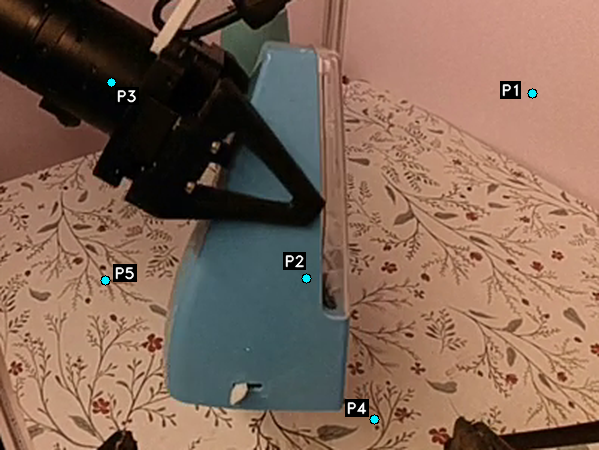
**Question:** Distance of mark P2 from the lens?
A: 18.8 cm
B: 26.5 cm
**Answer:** B: 26.5 cm

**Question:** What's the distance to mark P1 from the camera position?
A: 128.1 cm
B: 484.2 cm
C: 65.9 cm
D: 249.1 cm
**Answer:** C: 65.9 cm

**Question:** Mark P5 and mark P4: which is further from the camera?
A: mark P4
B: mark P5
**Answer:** B: mark P5

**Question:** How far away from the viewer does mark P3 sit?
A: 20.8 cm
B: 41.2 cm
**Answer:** A: 20.8 cm

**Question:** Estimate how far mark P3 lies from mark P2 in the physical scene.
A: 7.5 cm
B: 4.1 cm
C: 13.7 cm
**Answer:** C: 13.7 cm

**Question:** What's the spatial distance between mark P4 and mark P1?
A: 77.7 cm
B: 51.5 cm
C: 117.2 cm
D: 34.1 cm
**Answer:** B: 51.5 cm

